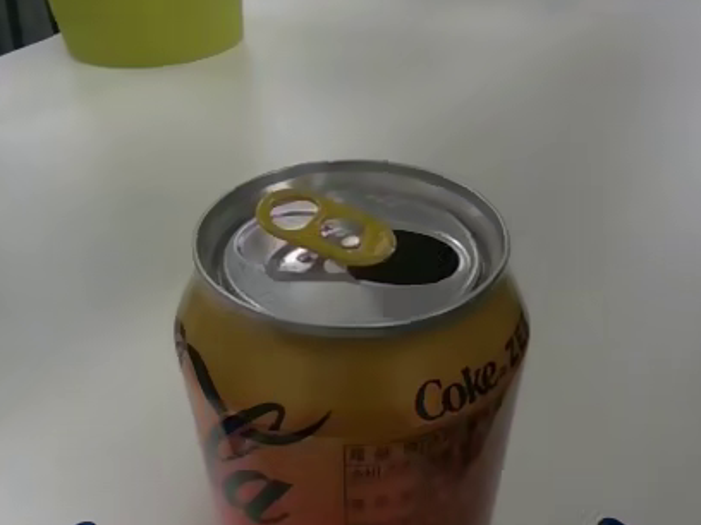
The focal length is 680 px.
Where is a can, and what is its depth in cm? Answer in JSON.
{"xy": [351, 422], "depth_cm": 10.4}
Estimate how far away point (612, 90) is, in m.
0.51
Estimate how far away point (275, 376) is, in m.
0.10
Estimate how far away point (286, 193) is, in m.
0.12
